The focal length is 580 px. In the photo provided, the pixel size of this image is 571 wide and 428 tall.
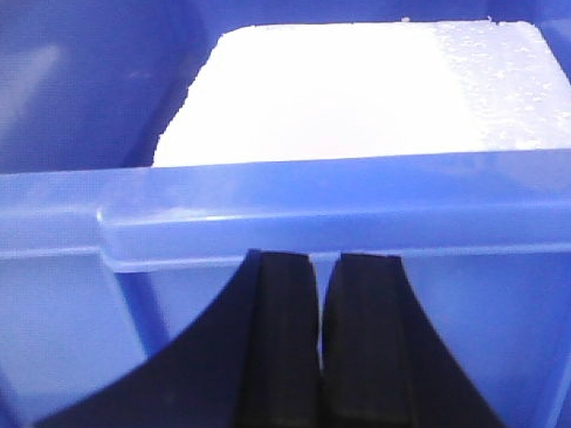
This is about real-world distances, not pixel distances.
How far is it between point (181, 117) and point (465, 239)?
233mm

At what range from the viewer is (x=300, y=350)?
87 millimetres

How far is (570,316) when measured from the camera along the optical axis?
0.18 m

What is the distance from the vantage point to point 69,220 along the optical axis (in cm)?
15.5

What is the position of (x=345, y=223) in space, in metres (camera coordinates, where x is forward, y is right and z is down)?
(0.146, 0.015, 0.003)

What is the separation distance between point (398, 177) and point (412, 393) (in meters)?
0.08

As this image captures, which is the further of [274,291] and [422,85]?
[422,85]

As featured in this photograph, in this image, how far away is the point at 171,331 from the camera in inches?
7.49

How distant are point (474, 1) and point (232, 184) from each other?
492mm

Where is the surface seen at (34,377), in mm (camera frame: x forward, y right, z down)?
(216, -89, 58)

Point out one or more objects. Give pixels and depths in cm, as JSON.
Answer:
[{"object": "blue crate", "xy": [331, 228], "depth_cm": 14.7}]

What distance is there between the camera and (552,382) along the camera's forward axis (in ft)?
0.67

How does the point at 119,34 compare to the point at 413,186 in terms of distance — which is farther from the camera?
the point at 119,34

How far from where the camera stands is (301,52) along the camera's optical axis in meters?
0.41

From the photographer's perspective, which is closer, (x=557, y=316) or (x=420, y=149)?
(x=557, y=316)

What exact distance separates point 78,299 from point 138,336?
0.070 ft

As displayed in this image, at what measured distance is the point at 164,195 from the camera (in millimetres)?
156

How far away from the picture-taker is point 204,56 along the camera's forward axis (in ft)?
1.89
